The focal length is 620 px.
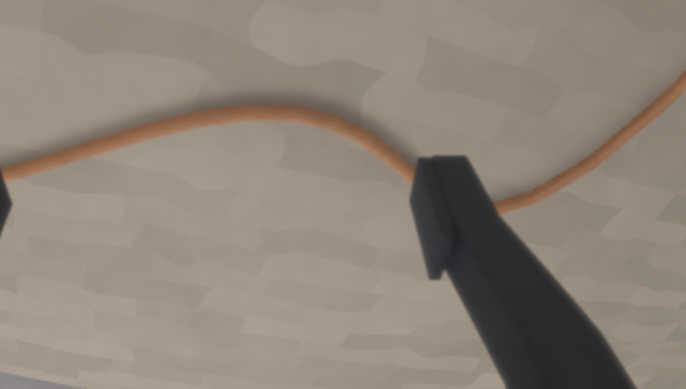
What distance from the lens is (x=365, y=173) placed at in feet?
0.741

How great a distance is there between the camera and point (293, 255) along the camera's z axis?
255 millimetres

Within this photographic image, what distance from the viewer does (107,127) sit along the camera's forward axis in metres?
0.198

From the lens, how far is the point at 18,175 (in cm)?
20.1

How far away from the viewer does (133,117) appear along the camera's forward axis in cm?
19.6

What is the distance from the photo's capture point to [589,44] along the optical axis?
0.194 m
